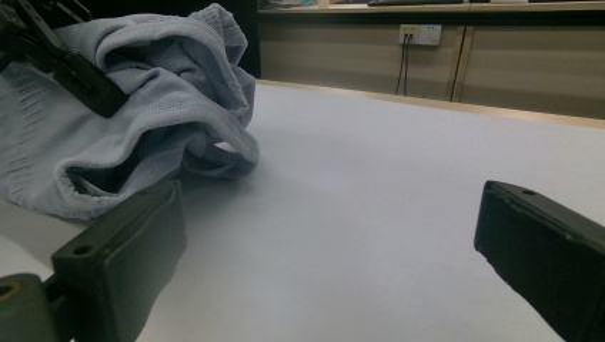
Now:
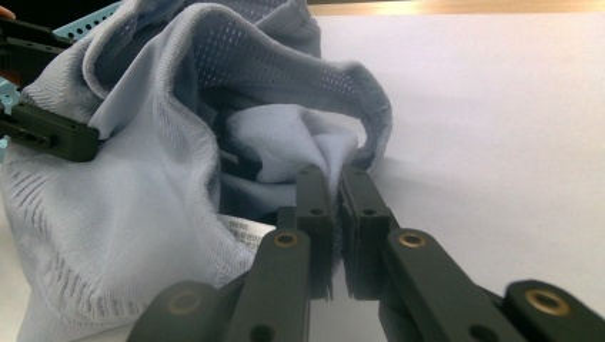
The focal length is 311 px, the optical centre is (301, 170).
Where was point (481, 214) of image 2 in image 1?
[390, 208]
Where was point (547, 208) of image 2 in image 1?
[430, 207]
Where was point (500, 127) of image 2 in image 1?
[404, 163]
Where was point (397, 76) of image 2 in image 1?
[337, 129]
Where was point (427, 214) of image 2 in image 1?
[354, 208]
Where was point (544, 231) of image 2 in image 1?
[427, 218]
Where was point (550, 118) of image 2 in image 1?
[435, 161]
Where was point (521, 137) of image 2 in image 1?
[417, 170]
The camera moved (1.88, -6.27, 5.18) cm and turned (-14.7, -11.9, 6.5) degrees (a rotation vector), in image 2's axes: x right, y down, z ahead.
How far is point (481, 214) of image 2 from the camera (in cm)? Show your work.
Same point in image 1: (390, 208)
Lens distortion: small
Corrected for the turn = (390, 208) rotated by (14.7, 11.9, -6.5) degrees = (466, 112)
Parallax in y = 112 - 214 = -102 px
Pixels from centre = 112 - 170 = -58 px
Depth = (focal length * move down - pixels from centre * move ahead) / parallax = (311 * (-6.27) - (-58) * 5.18) / (-102) = (-1949.97 - (-300.44)) / (-102) = -1649.53 / (-102) = 16.2 cm
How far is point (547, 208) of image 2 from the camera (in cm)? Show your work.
Same point in image 1: (430, 207)
Lens distortion: small
Corrected for the turn = (430, 207) rotated by (14.7, 11.9, -6.5) degrees = (515, 105)
Parallax in y = 105 - 208 = -103 px
Pixels from centre = 105 - 170 = -65 px
Depth = (focal length * move down - pixels from centre * move ahead) / parallax = (311 * (-6.27) - (-65) * 5.18) / (-103) = (-1949.97 - (-336.7)) / (-103) = -1613.27 / (-103) = 15.7 cm
